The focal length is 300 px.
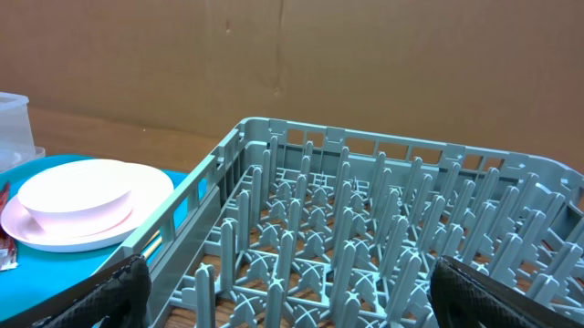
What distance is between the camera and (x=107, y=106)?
0.685 m

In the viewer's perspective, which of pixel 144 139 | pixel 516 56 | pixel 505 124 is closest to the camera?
pixel 516 56

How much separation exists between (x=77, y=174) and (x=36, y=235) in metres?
0.084

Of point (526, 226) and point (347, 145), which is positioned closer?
point (526, 226)

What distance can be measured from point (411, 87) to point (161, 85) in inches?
19.82

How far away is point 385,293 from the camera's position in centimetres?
29.2

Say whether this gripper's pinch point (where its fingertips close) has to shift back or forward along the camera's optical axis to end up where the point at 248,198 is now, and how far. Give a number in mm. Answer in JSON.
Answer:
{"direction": "forward", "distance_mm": 200}

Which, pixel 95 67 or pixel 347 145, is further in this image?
pixel 95 67

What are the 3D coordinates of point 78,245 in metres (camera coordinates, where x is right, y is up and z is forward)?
(-0.219, -0.086, 0.305)

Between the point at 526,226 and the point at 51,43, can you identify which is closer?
the point at 526,226

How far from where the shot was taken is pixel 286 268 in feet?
0.838

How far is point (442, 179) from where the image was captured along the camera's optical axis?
476mm

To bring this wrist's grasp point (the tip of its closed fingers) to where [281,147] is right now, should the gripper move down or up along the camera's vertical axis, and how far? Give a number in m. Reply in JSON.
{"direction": "up", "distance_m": 0.061}

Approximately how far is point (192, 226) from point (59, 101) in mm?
652

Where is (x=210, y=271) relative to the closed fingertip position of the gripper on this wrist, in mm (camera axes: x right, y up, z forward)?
(-54, -40, 110)

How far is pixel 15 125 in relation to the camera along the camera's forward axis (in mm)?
440

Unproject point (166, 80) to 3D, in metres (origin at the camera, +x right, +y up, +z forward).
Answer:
(-0.260, 0.174, 0.625)

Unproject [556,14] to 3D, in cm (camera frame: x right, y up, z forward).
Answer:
(40.1, 22.3, 44.3)

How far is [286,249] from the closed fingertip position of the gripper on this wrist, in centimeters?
15.6

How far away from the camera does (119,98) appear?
26.35 inches

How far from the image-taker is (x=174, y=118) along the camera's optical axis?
25.91 inches

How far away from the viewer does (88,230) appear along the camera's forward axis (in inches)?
12.44

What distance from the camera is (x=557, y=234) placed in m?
0.410

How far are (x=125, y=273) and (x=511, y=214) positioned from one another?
1.682 feet

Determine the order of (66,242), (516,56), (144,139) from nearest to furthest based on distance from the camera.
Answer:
(66,242) → (516,56) → (144,139)

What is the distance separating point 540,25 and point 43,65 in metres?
0.983

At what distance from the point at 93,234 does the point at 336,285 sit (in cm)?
26.3
